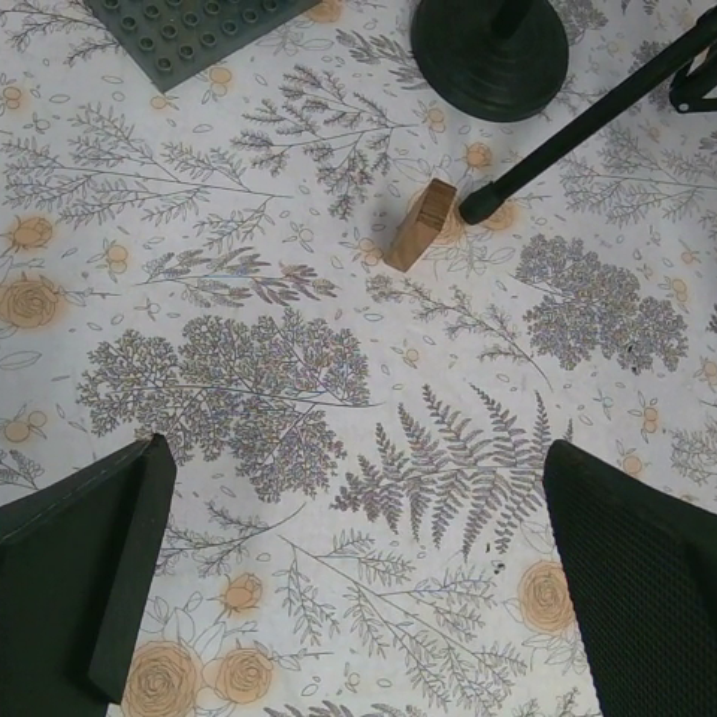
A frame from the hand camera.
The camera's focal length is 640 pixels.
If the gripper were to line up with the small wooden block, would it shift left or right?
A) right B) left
A

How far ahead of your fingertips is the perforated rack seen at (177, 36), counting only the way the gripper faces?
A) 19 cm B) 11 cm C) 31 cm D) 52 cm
C

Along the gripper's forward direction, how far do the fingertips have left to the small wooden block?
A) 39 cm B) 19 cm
B

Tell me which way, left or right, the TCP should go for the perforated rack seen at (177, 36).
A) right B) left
B

